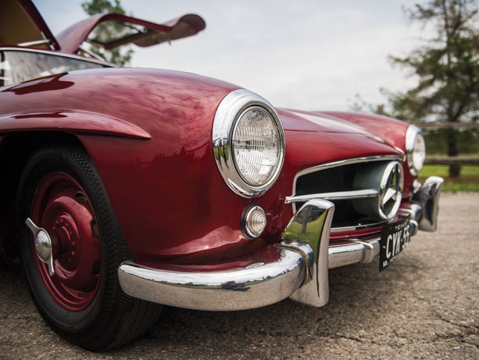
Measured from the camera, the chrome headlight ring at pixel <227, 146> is five feet away.
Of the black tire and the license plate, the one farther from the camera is the license plate.
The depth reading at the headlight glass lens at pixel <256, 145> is five feet.
